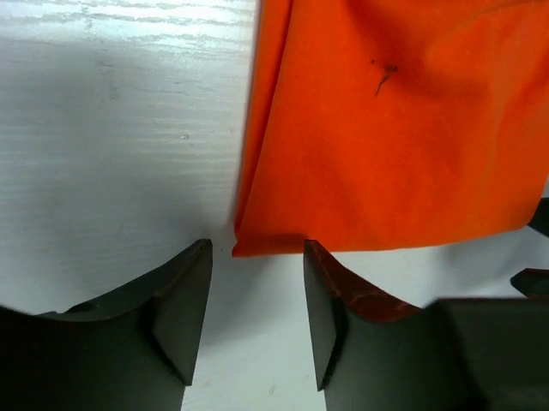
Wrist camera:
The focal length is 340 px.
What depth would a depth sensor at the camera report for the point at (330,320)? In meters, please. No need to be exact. Relative to the camera, the point at (330,320) sits at a depth of 0.08 m.
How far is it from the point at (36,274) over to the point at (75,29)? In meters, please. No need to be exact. The Euclidean distance from the point at (36,274) to the point at (75,29) measures 0.09 m.
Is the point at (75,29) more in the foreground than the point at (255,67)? yep
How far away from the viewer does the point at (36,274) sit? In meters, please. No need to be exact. The point at (36,274) sits 0.13 m from the camera.
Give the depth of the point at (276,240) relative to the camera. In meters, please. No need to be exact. Along the camera's viewing axis, the point at (276,240) is 0.16 m out.
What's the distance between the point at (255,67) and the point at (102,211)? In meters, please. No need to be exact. Measured in 3D, the distance from the point at (255,67) to the point at (102,211) is 0.08 m.
